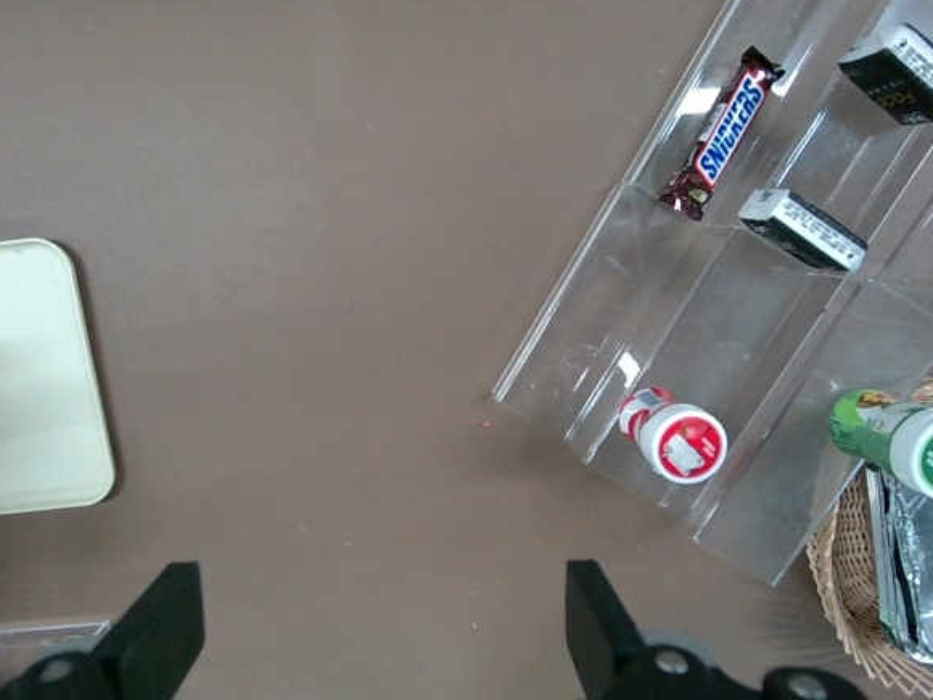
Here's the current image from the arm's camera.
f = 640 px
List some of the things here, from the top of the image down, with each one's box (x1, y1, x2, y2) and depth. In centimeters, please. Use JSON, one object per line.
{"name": "brown candy bar", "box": [660, 47, 783, 220], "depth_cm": 51.7}
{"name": "white and red bottle", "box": [619, 388, 727, 484], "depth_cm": 41.0}

